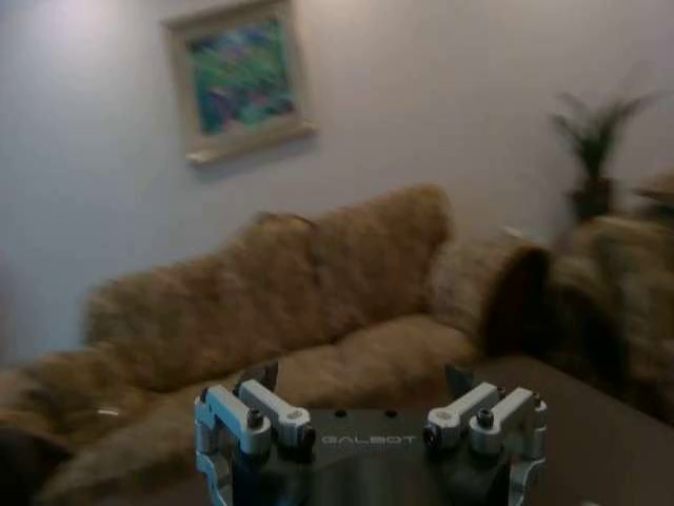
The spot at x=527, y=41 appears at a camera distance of 2.16 meters.
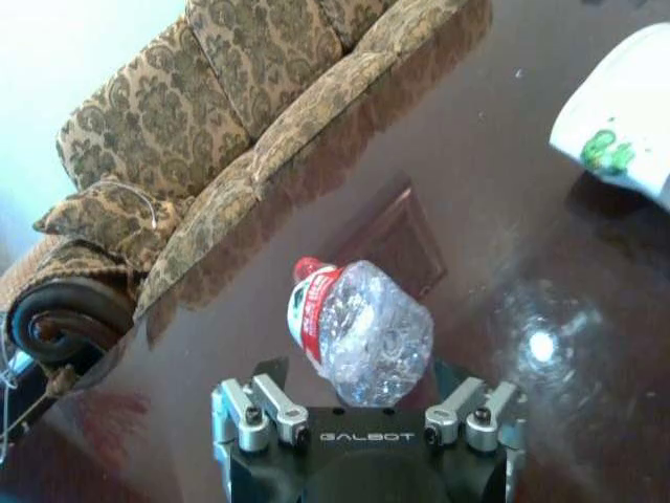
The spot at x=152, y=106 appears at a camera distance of 1.48 meters.
